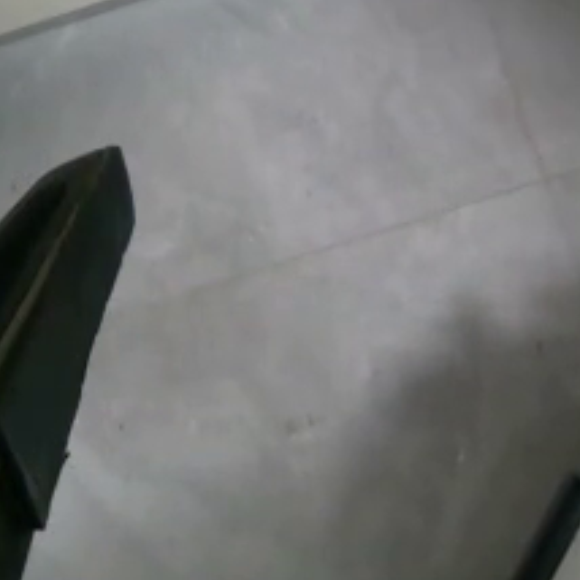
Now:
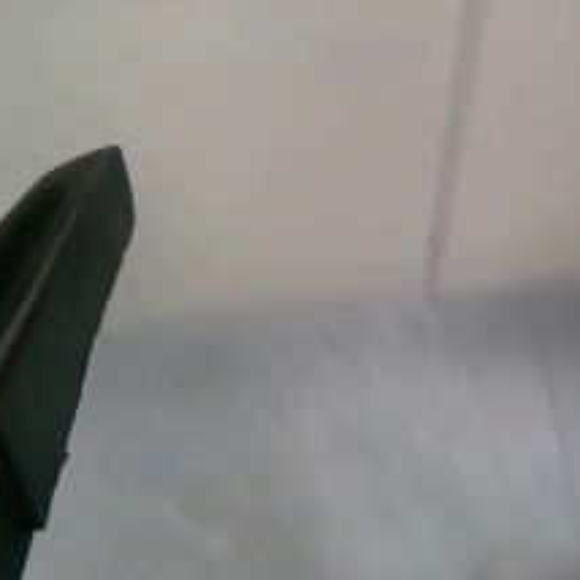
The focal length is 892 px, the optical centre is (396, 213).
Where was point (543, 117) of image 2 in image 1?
out of view
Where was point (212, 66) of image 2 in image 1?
out of view
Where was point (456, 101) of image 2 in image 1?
out of view
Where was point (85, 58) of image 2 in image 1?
out of view
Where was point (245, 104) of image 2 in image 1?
out of view
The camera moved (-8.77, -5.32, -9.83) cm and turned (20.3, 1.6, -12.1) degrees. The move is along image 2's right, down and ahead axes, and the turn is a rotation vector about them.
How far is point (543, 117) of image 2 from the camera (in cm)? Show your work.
In image 1: out of view, so can't triangulate
Depth by eye ≈ 61.4 cm
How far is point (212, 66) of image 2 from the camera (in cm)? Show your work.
In image 1: out of view, so can't triangulate
Depth by eye ≈ 51.7 cm
